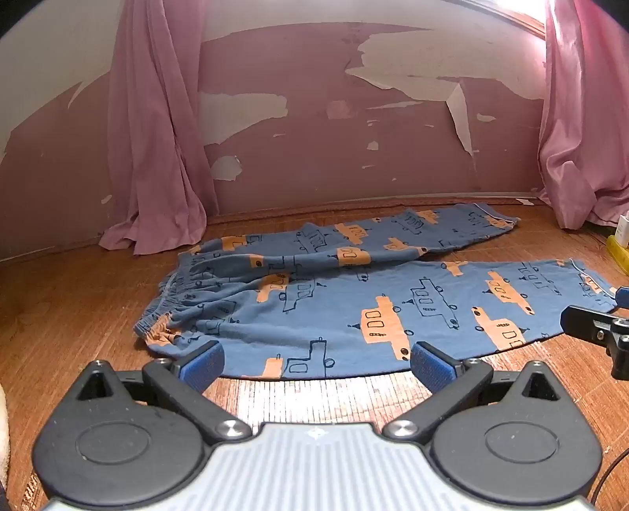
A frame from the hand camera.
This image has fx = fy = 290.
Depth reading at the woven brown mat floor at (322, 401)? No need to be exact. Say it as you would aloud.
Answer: twenty-one centimetres
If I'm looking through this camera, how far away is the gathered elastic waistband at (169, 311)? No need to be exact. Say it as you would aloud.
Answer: thirty-one centimetres
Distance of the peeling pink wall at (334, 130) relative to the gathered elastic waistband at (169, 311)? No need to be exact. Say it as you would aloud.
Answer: fifty-two centimetres
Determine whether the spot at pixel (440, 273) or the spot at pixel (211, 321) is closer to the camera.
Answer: the spot at pixel (211, 321)
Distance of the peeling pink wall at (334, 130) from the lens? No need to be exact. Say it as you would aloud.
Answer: sixty-one centimetres
